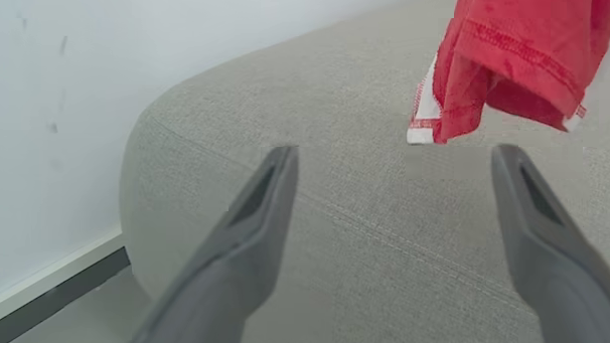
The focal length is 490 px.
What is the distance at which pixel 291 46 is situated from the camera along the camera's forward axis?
640 mm

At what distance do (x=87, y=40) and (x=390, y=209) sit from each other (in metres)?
0.42

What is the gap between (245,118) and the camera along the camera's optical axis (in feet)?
1.62

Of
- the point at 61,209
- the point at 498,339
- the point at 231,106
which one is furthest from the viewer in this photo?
the point at 61,209

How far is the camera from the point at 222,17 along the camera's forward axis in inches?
29.20

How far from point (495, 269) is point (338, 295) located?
129 mm

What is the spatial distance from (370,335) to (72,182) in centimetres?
44.6

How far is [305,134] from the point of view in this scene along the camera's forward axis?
466 millimetres

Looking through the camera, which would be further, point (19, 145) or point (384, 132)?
point (19, 145)

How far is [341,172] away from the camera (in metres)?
0.43

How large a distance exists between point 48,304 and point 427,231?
53.8 centimetres

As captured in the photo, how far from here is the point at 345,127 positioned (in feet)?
1.54

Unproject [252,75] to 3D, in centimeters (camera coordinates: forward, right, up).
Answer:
(55.5, -5.6, 10.7)

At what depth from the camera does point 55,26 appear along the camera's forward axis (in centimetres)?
56.8

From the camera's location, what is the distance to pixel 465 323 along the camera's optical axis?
352 millimetres

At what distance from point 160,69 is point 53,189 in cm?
19.9

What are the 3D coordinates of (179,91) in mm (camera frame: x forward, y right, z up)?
(551, -131, 88)

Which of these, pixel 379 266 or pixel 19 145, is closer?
pixel 379 266

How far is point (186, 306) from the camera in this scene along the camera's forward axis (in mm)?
78

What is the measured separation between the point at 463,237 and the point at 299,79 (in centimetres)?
26.4

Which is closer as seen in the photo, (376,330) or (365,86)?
(376,330)

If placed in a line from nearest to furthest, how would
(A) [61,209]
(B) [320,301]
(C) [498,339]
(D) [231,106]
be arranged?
(C) [498,339] < (B) [320,301] < (D) [231,106] < (A) [61,209]

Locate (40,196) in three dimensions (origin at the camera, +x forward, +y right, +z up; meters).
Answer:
(0.634, -0.308, -0.028)
